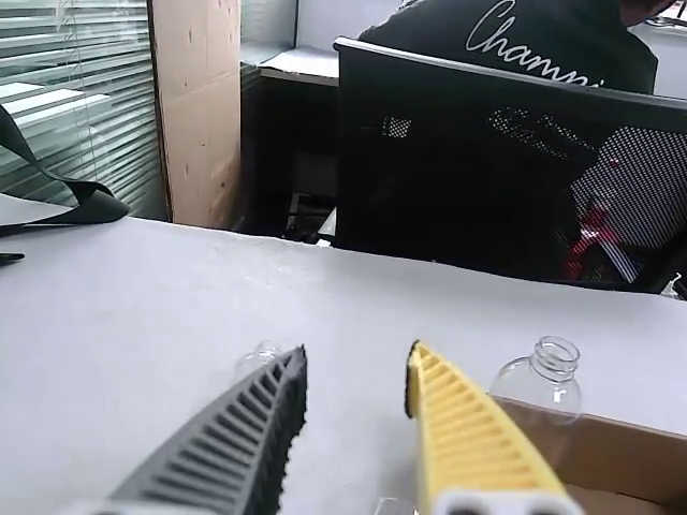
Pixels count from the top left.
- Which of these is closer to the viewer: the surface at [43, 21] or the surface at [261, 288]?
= surface at [261, 288]
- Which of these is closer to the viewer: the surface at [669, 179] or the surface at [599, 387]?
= surface at [599, 387]
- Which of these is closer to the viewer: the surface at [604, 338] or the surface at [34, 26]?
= surface at [604, 338]
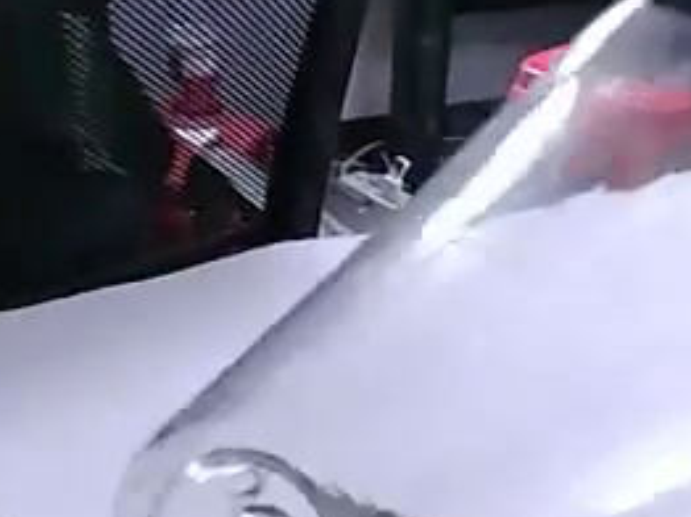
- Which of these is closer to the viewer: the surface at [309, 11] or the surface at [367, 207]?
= surface at [309, 11]
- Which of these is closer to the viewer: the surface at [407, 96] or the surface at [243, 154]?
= surface at [243, 154]
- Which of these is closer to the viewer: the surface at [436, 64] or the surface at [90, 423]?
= surface at [90, 423]
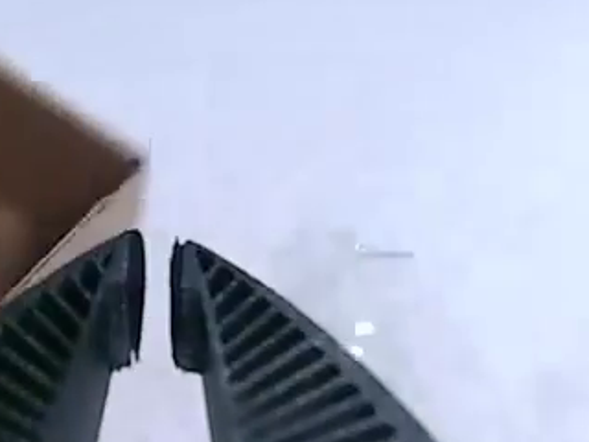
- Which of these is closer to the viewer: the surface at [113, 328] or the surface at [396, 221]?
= surface at [113, 328]
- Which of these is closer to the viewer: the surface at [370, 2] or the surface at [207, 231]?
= surface at [207, 231]
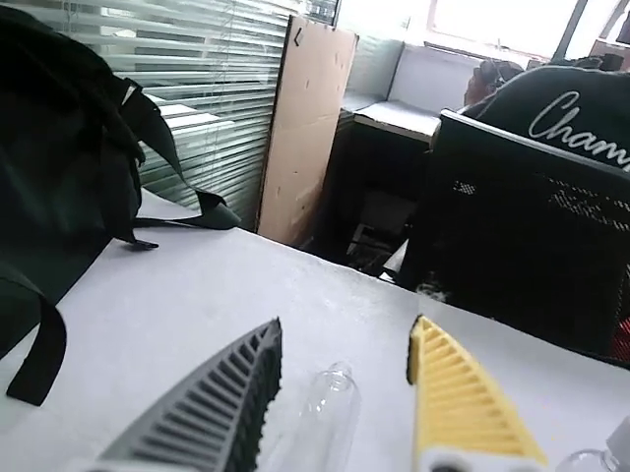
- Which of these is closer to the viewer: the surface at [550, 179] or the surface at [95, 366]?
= surface at [95, 366]
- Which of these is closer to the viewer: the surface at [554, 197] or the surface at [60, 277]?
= surface at [60, 277]
